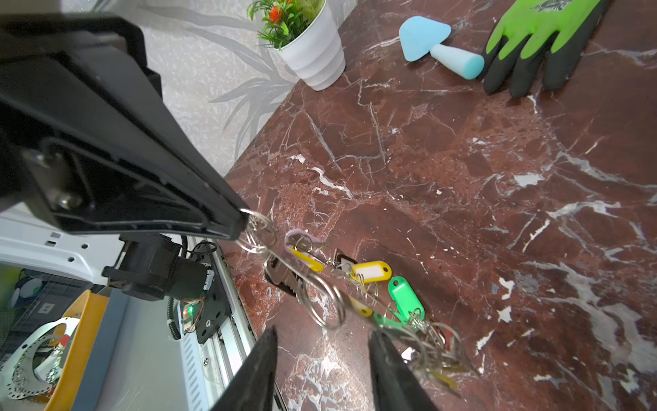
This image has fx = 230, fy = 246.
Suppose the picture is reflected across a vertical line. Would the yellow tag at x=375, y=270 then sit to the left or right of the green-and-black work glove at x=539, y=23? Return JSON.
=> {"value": "right"}
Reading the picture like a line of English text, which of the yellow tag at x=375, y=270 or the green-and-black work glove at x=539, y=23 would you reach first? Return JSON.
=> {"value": "the yellow tag"}
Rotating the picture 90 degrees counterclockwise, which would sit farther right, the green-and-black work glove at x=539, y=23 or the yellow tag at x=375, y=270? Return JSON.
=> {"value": "the yellow tag"}
